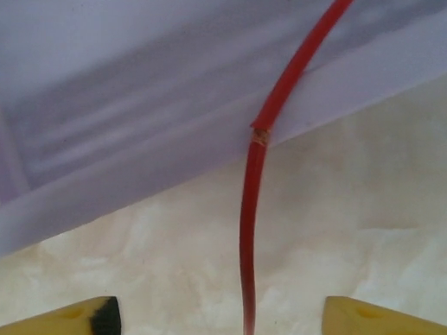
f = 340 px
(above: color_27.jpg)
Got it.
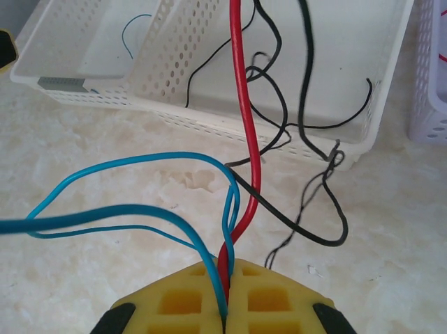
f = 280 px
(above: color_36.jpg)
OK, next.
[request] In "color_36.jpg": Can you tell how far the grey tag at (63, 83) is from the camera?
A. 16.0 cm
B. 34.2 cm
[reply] B.
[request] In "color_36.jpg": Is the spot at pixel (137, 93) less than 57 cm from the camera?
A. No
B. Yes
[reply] B.
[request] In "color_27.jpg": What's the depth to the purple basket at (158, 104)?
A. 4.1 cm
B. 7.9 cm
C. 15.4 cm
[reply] C.
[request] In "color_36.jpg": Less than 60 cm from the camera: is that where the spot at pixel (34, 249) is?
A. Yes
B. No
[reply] A.
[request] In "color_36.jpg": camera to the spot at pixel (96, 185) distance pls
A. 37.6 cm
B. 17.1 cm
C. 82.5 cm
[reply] A.
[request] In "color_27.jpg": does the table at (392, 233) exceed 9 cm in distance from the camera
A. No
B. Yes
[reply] B.
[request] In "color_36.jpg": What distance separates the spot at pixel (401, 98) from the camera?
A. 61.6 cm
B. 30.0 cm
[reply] B.
